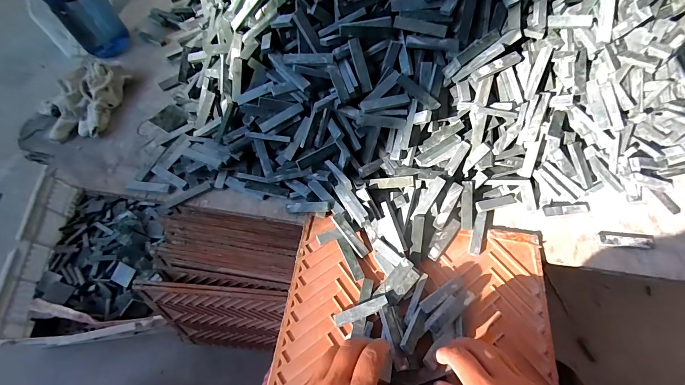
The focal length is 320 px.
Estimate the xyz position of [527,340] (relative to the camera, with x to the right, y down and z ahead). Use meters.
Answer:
(0.199, 0.159, 0.346)

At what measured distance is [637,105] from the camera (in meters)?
0.405

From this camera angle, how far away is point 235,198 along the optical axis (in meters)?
0.441

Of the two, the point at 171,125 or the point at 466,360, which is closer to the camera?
the point at 466,360

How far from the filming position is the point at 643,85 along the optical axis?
399 millimetres

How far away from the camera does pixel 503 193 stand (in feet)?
1.375

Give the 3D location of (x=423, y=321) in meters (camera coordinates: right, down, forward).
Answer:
(0.087, 0.139, 0.348)

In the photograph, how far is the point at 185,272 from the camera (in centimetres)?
56.1

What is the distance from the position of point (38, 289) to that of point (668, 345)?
130.2 cm

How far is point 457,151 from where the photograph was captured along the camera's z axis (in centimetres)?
40.5

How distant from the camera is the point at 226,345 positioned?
72.8 centimetres

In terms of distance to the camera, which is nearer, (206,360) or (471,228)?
(471,228)

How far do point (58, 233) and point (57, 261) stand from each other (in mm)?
65

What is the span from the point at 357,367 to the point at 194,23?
23.01 inches

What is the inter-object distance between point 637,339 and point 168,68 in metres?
1.075

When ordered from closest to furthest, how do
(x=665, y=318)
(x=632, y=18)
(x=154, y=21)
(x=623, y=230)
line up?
(x=632, y=18) < (x=623, y=230) < (x=154, y=21) < (x=665, y=318)

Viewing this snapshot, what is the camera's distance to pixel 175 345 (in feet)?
2.318

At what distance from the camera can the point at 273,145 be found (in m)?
0.440

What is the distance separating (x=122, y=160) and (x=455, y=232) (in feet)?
1.506

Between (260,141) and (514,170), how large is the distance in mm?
341

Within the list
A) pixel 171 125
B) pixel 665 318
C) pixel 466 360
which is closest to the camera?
pixel 466 360

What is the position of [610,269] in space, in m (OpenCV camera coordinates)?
(0.317, 0.092, 0.380)

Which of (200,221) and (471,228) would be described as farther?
(200,221)
